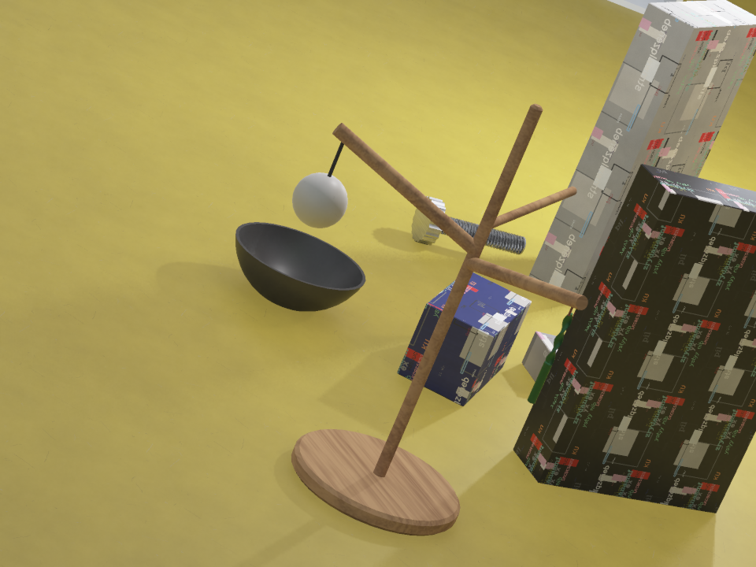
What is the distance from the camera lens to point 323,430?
2.191 meters

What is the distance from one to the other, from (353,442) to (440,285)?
0.483 metres

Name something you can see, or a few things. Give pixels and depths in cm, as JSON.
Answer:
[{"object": "box", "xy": [650, 124], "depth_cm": 267.9}, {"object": "ball", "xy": [320, 200], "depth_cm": 205.6}]

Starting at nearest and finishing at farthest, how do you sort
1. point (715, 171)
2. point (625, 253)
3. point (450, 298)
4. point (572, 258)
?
point (450, 298) < point (625, 253) < point (572, 258) < point (715, 171)

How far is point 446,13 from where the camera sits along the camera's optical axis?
3.623m

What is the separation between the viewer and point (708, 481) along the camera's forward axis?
2.364m

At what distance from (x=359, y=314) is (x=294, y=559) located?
0.532 meters

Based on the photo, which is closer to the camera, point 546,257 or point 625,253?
point 625,253

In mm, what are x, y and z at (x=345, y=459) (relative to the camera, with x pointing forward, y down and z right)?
(2155, 140, -26)

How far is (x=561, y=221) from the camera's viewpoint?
8.999 ft

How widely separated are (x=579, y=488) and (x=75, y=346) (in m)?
0.453

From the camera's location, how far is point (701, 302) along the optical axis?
226.7 centimetres

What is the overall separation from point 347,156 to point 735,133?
2.916 ft

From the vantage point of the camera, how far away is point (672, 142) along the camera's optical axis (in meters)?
2.746

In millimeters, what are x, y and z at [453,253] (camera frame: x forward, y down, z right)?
(2749, -30, 76)

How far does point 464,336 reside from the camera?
93.36 inches

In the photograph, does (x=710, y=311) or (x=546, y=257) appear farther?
(x=546, y=257)

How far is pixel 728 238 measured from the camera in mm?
2246
